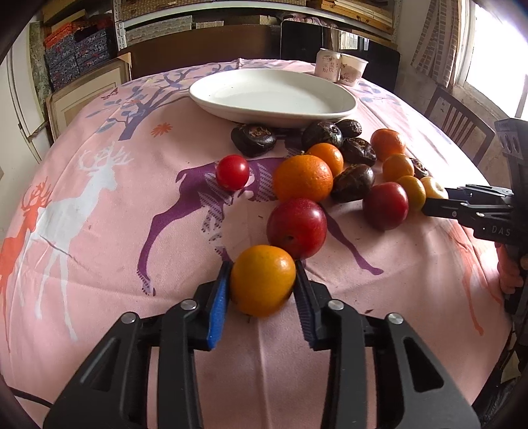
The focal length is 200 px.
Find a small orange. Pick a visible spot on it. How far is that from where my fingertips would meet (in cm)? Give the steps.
Where the fingertips would meet: at (260, 270), depth ~ 13.1 cm
Small orange: at (262, 280), depth ~ 9.5 cm
Forward = object depth - fingertip depth = 9.5 - 13.1 = -3.6 cm
Right of the fingertips ~ 0.1 cm
Down from the fingertips ~ -0.4 cm
Total distance = sqrt(forward**2 + right**2 + down**2) = sqrt((-3.6)**2 + 0.1**2 + (-0.4)**2) = 3.6 cm
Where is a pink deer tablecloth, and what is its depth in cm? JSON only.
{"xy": [99, 198], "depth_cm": 16.0}
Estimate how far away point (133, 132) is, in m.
0.236
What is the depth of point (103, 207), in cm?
15.4
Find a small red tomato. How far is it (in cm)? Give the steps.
Location: (232, 172)
Edges: (227, 156), (239, 190)
Apparent size = sqrt((239 - 227)**2 + (190 - 156)**2) = 36 px
Real size ~ 3.0 cm
Distance = focal length * real size / apparent size = 200 * 3.0 / 36 = 16.7 cm
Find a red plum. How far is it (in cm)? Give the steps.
Location: (296, 228)
Edges: (272, 211), (323, 242)
Apparent size = sqrt((323 - 272)**2 + (242 - 211)**2) = 60 px
Real size ~ 3.7 cm
Distance = focal length * real size / apparent size = 200 * 3.7 / 60 = 12.3 cm
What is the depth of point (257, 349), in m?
0.099
